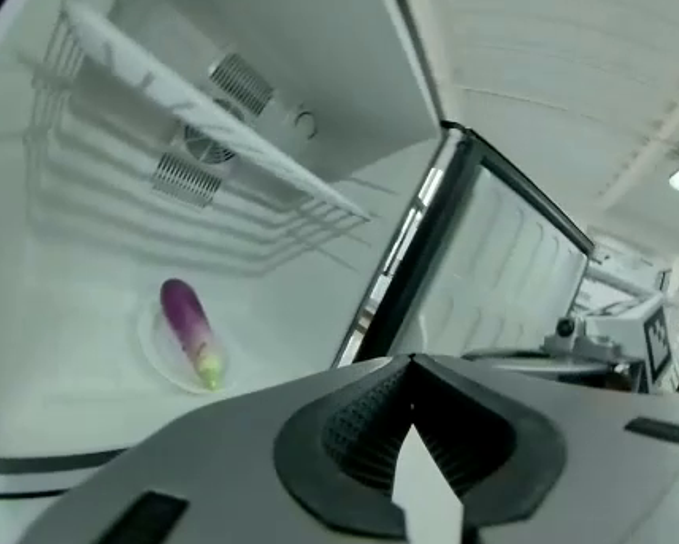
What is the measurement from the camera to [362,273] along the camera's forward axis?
34.0 cm

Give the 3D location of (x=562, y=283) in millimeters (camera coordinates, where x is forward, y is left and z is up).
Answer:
(346, -433, -37)

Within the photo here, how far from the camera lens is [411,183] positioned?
0.312 meters

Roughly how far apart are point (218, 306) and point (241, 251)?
0.344 feet

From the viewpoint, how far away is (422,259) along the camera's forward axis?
30.0cm

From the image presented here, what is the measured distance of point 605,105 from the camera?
864 millimetres

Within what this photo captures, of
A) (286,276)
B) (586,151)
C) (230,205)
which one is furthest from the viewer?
(586,151)

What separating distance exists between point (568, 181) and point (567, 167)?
0.324m

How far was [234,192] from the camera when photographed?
0.358m

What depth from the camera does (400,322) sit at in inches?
12.31

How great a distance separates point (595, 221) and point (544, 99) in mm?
2007

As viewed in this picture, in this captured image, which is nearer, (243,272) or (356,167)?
(356,167)

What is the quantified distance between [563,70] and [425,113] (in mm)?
2120

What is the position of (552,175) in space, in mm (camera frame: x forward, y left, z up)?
(2131, -2706, 1225)

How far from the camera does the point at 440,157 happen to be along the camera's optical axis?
0.969 feet

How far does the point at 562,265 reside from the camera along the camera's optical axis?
33.9 centimetres

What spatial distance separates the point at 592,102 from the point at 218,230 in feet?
8.520

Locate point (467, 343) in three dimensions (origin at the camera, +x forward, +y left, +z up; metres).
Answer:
(0.347, -0.199, -0.122)

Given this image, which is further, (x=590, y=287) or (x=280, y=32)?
(x=590, y=287)

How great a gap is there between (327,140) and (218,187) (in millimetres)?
203

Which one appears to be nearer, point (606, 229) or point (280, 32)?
point (280, 32)

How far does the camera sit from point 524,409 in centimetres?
5.1

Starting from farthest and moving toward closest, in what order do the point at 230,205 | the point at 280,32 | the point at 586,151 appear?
the point at 586,151
the point at 230,205
the point at 280,32
